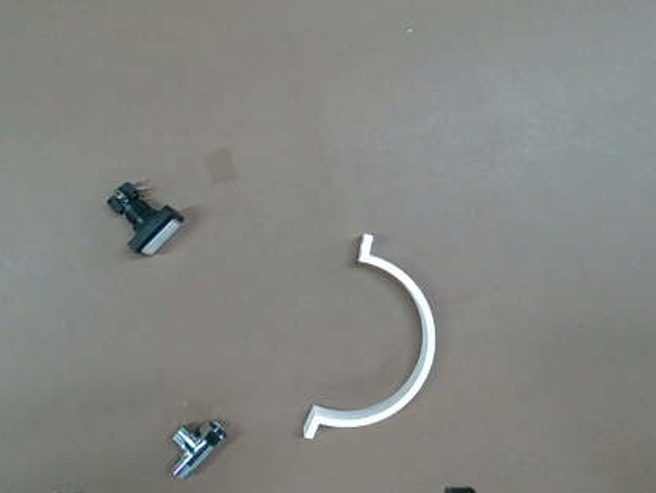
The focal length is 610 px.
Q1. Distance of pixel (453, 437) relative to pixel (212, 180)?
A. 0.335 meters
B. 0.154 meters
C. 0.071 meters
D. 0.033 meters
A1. A. 0.335 meters

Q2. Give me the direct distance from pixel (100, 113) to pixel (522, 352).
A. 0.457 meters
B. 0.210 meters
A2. A. 0.457 meters

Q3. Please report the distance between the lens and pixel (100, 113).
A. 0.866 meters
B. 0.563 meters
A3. B. 0.563 meters

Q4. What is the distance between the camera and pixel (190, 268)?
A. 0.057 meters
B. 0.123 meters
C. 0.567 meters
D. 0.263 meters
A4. C. 0.567 meters

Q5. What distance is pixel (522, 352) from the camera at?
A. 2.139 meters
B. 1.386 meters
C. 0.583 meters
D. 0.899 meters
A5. C. 0.583 meters

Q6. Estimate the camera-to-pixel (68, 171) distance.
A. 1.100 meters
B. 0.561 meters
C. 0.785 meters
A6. B. 0.561 meters

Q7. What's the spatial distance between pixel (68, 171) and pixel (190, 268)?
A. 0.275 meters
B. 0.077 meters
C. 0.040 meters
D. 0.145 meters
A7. D. 0.145 meters

